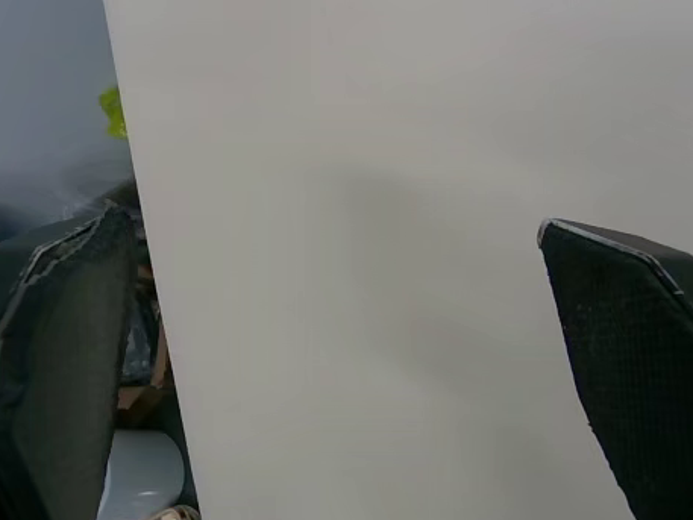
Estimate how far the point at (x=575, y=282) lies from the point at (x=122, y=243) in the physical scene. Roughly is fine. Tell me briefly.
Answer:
Somewhere around 69 millimetres.
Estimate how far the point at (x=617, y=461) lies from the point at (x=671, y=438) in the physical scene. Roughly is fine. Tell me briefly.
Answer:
Somewhere around 12 millimetres.
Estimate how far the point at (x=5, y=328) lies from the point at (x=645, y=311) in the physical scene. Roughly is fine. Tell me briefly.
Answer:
Somewhere around 72 millimetres.
